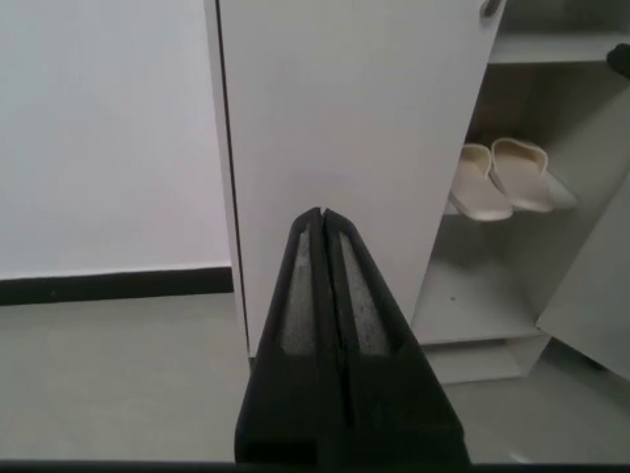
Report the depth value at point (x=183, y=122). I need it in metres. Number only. 0.748
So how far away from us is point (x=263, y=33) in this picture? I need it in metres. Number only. 0.389
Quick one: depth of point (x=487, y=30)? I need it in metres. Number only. 0.427
